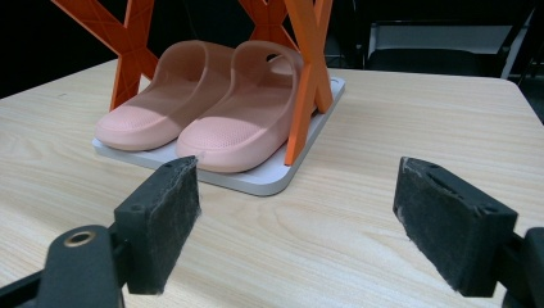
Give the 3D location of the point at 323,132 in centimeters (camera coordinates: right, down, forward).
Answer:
(5.8, -2.3, 31.1)

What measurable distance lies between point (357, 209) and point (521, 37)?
192.7 cm

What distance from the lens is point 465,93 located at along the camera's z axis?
14.30 inches

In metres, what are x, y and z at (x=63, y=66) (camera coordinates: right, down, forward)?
(-0.739, -0.311, 0.982)

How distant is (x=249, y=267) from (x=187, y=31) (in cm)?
191.1

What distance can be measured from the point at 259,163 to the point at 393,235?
4.71 inches

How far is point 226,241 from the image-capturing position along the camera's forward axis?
0.198m

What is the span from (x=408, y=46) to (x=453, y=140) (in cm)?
172.3

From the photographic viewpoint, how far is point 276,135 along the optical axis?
254 millimetres

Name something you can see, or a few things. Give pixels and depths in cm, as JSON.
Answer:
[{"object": "slippers", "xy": [212, 116], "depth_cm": 26.8}, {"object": "tray", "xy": [270, 176], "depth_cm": 23.4}]

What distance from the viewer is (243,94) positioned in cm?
31.9

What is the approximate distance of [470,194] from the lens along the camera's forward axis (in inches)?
2.73

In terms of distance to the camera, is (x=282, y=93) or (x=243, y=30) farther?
(x=243, y=30)

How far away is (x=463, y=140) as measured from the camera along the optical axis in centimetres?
27.6

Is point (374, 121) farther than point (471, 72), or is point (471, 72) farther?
point (471, 72)

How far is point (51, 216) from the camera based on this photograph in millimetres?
237

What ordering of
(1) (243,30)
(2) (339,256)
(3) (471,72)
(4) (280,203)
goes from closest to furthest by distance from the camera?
(2) (339,256) → (4) (280,203) → (3) (471,72) → (1) (243,30)

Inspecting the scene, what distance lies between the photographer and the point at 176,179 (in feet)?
0.267
